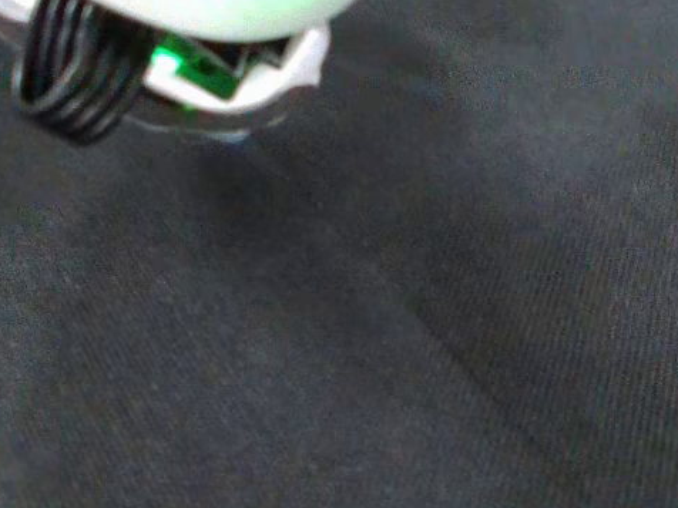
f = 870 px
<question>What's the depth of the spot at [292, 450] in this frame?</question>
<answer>about 9.7 centimetres</answer>
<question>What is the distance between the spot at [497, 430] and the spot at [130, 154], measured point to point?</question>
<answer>about 6.9 centimetres</answer>
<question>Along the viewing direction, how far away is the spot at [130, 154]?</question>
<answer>about 13.2 centimetres</answer>
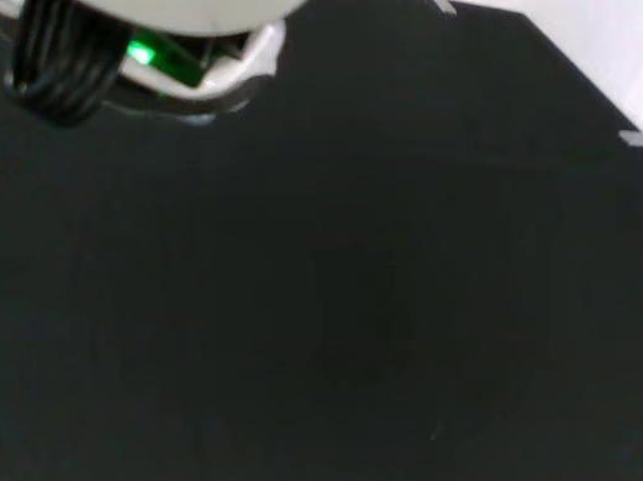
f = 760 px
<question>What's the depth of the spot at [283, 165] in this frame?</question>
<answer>about 51.6 centimetres</answer>
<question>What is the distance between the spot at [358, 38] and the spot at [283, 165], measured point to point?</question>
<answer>about 24.7 centimetres</answer>
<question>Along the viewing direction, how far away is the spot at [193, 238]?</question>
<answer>about 43.2 centimetres</answer>
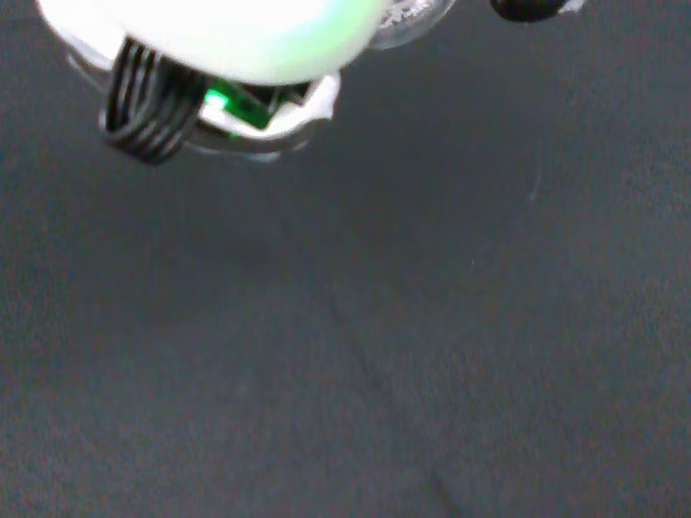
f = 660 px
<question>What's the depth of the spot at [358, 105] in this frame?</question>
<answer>about 35.1 centimetres</answer>
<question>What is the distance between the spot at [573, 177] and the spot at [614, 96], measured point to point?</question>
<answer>about 10.5 centimetres</answer>
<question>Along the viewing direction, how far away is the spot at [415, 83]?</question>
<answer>about 37.7 centimetres</answer>
